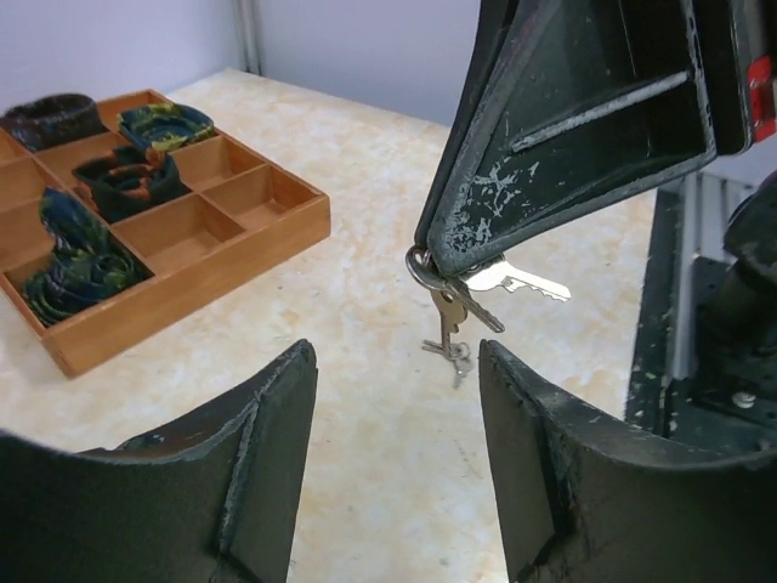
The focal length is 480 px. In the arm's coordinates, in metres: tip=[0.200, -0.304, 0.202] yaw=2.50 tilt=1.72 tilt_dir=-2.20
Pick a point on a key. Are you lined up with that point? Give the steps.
Key: at (494, 273)
Where the gripper would land if lowered straight down: (391, 568)
Gap right in the picture: about 0.026 m
Gap up in the picture: about 0.003 m
Picture right, in the arm's axes = (cos(yaw), sin(yaw)) = (cos(2.50), sin(2.50)) = (-0.801, 0.598)
Picture up, in the arm's axes = (-sin(yaw), cos(yaw)) = (-0.598, -0.801)
Move = gap right * picture right + gap up * picture up = 0.026 * (-0.801, 0.598) + 0.003 * (-0.598, -0.801) = (-0.023, 0.013) m
New position = tip + move = (0.200, -0.304) + (-0.023, 0.013) = (0.177, -0.291) m
Length of the move = sqrt((-0.023)^2 + 0.013^2) = 0.026 m
Lined up (within 0.02 m)? 0.026 >= 0.02, so no
